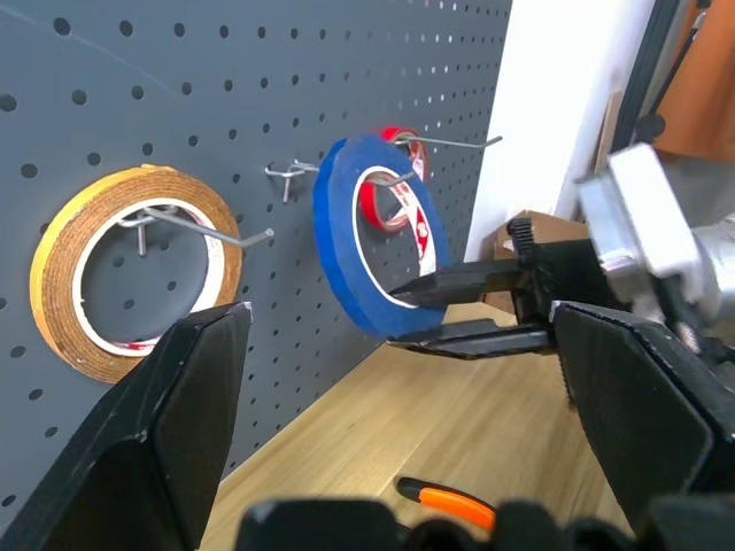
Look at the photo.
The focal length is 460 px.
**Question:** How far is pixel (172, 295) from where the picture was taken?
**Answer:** 24.0 centimetres

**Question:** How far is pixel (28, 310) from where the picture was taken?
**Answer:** 18.7 centimetres

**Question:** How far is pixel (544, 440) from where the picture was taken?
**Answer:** 38.8 centimetres

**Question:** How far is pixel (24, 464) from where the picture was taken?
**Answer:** 21.0 centimetres

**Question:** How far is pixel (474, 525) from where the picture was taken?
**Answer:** 31.8 centimetres

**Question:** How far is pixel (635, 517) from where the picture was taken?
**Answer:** 7.5 centimetres

